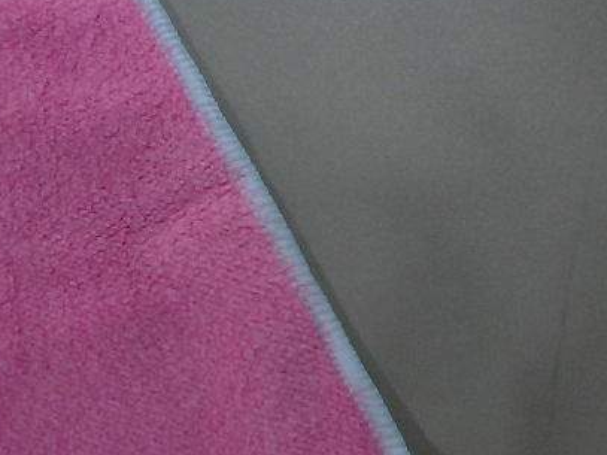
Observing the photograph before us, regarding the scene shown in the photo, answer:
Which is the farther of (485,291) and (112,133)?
(112,133)

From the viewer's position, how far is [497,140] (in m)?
0.178

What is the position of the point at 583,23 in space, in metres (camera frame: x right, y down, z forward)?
(0.074, -0.054, 0.175)

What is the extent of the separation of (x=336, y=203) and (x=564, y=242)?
0.060 m

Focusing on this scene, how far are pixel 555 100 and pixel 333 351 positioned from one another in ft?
0.288

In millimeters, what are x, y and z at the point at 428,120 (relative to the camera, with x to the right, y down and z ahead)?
(34, -29, 183)

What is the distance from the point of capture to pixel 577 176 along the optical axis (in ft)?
0.568

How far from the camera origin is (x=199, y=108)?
0.646 feet

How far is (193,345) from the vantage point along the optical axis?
0.192 meters

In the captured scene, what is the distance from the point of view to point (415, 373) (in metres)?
0.180

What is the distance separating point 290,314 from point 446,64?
0.079 m

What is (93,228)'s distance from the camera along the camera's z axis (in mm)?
202

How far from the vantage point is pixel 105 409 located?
195mm

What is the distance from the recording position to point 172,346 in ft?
0.634

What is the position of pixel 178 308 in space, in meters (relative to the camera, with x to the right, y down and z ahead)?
(-0.034, 0.022, 0.193)

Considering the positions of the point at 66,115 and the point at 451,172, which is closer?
the point at 451,172

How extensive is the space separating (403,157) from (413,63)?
0.026m

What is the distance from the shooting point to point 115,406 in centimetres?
19.5

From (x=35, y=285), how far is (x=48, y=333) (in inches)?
0.57

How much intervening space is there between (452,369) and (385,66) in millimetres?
83

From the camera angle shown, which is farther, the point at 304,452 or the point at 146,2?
the point at 146,2
